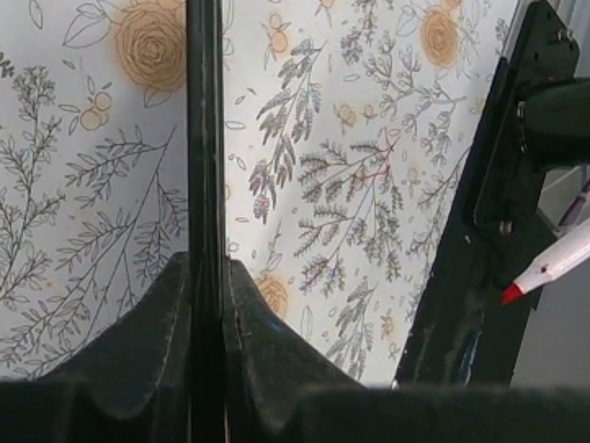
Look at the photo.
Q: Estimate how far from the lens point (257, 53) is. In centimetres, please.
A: 33 cm.
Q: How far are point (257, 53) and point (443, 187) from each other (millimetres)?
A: 171 mm.
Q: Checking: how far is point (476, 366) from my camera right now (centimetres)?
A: 47 cm.
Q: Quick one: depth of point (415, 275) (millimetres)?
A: 420 mm.
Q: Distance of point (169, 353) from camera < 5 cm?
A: No.
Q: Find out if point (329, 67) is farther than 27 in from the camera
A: No.
